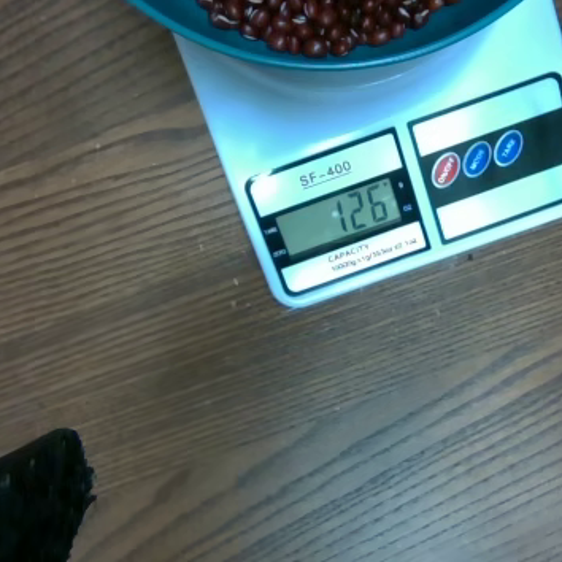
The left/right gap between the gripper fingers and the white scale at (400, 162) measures 26 millimeters right.
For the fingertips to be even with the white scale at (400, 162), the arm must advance 151 millimeters.
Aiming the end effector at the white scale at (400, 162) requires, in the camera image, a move up.
